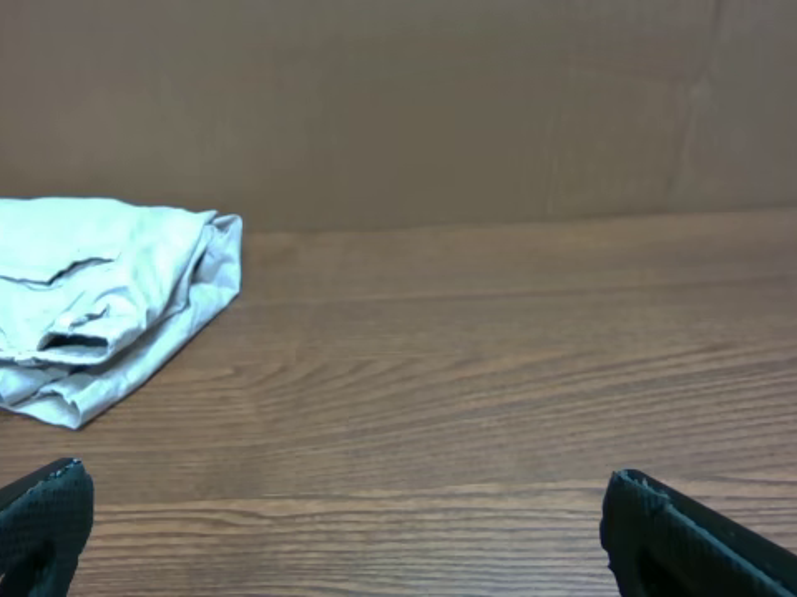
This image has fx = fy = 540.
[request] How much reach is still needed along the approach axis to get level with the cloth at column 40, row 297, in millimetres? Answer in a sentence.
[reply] The fingertips would draw even with the cloth at column 40, row 297 after a forward move of 311 mm.
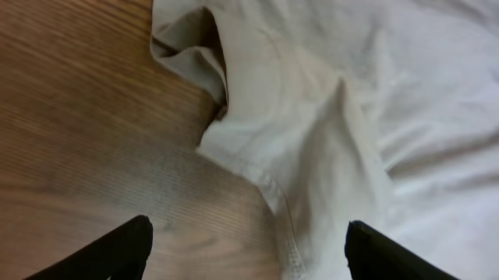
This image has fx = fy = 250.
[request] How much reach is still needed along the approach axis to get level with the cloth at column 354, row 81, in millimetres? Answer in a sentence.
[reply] The fingertips would draw even with the cloth at column 354, row 81 after a forward move of 121 mm.
